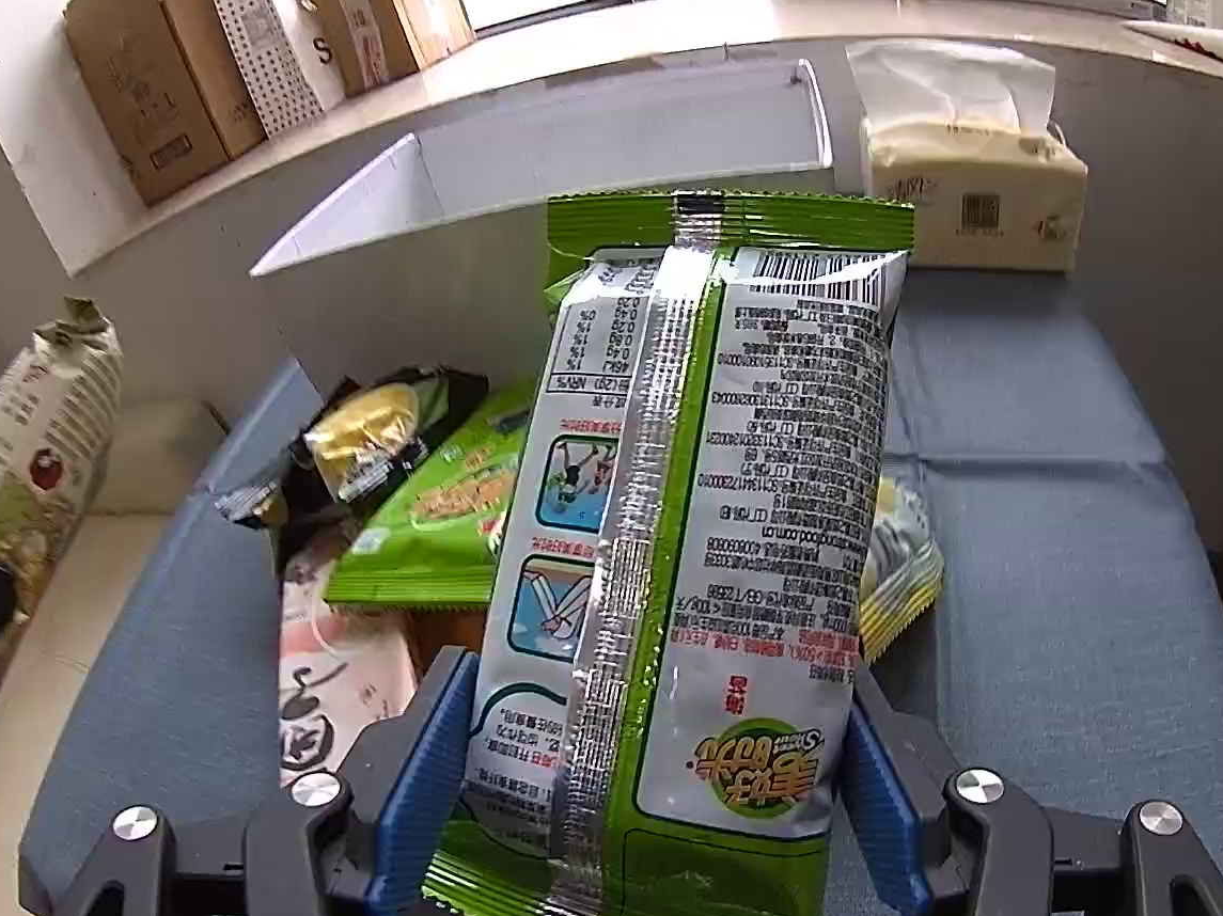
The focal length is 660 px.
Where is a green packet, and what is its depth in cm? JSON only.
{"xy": [639, 823], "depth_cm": 9.2}
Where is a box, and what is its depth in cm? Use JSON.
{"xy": [419, 259], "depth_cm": 26.6}
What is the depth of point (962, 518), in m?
0.239
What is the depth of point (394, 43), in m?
0.674
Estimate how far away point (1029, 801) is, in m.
0.067
